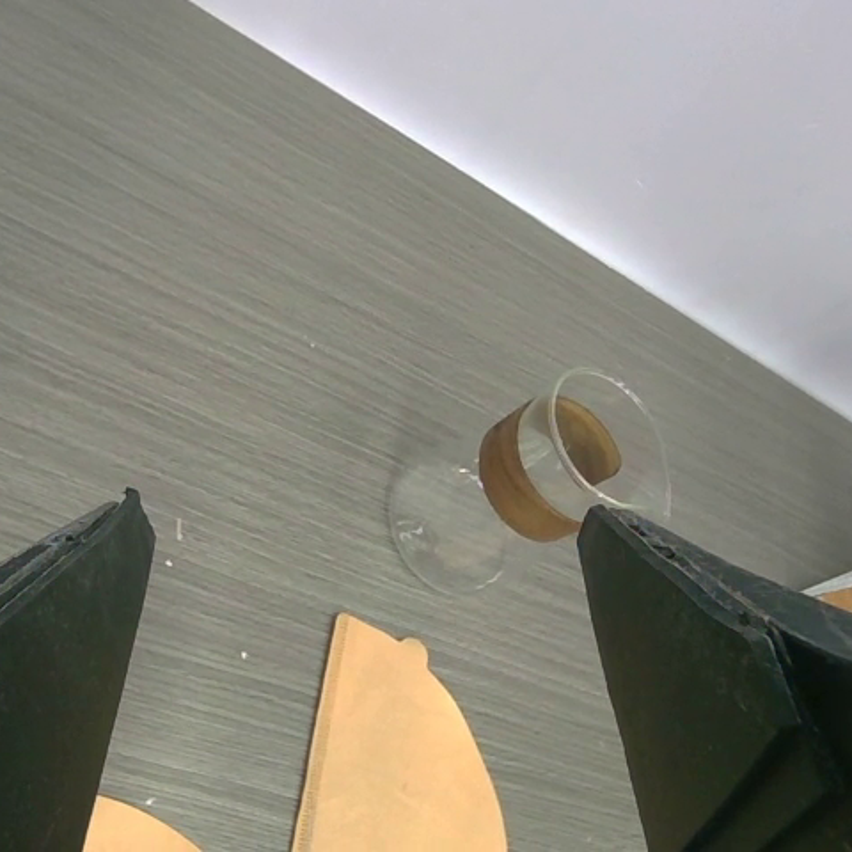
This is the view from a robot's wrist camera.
the brown paper coffee filter at 398,794 lateral position vs fingertips (cm; count right as positive)	+1.0
gripper approach offset of the brown paper coffee filter at 398,794 (cm)	2.0
